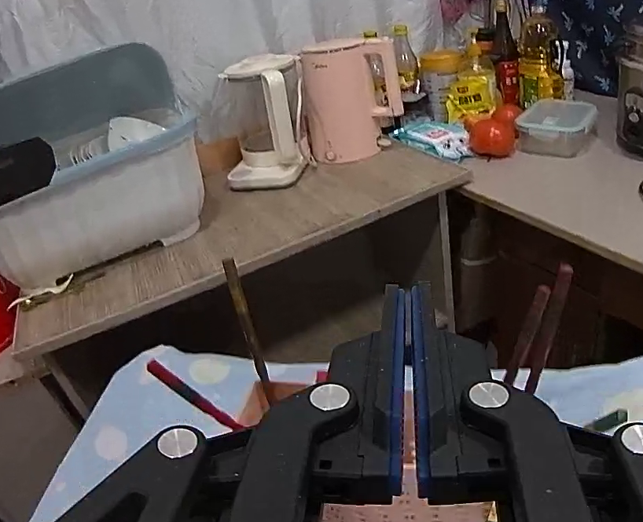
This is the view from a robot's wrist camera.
Q: I need to know: is the point at (288, 27) over 0.7 meters from the camera?
Options: No | Yes
A: Yes
Q: farther from camera: the point at (501, 31) than the point at (321, 231)?
Options: No | Yes
A: Yes
Q: From the camera, how far is the point at (282, 436)?
Options: 0.079 meters | 0.135 meters
A: 0.079 meters
Q: How far from the camera would you say the point at (120, 197) is?
Options: 0.684 meters | 3.875 meters | 1.219 meters | 2.173 meters
A: 0.684 meters
Q: What's the depth to the point at (571, 161)?
Options: 2.841 meters | 1.537 meters | 0.831 meters
A: 0.831 meters
